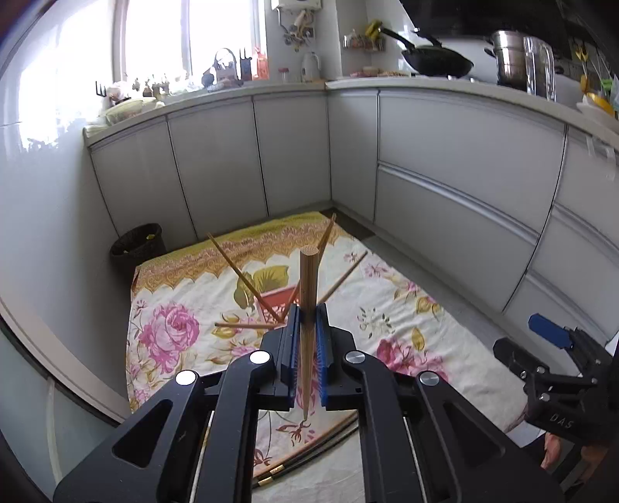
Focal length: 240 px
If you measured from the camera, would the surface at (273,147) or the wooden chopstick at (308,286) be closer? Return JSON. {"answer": "wooden chopstick at (308,286)"}
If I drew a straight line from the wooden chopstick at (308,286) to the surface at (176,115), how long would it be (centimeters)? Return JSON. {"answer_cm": 107.8}
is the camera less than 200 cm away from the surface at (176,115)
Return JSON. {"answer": true}
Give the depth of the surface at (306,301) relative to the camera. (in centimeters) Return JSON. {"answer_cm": 11.6}
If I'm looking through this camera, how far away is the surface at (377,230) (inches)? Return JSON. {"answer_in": 46.8}
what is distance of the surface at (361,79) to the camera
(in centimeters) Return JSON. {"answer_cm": 79.5}
